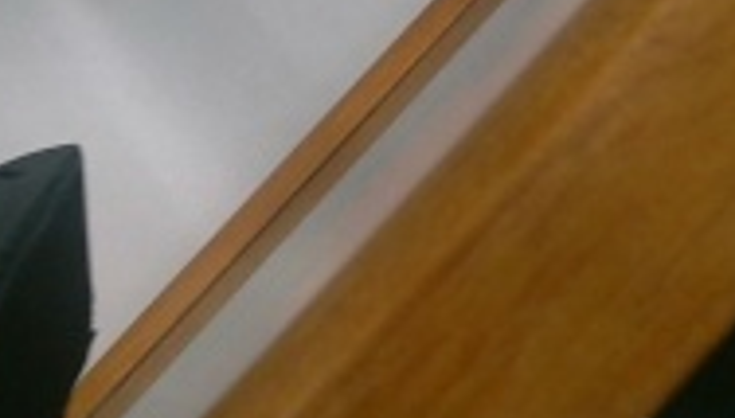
point 396,357 distance to camera - 6 centimeters
point 127,13 distance to camera - 20 centimeters
point 334,158 distance to camera - 18 centimeters
point 733,408 distance to camera - 8 centimeters
point 256,150 distance to camera - 19 centimeters
point 302,103 distance to camera - 19 centimeters
point 334,158 ↔ point 201,318 distance - 4 centimeters
